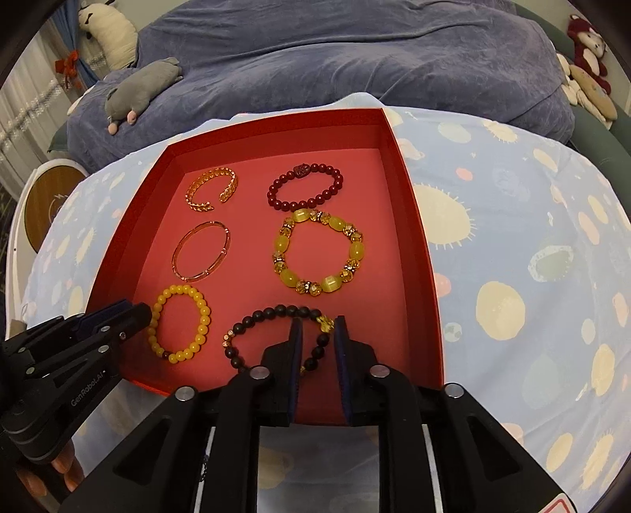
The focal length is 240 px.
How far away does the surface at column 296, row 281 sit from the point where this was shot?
About 0.166 metres
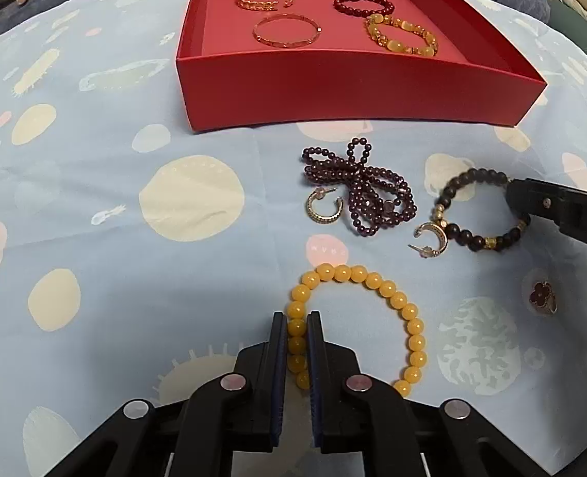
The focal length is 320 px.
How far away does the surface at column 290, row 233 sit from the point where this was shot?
About 0.146 metres
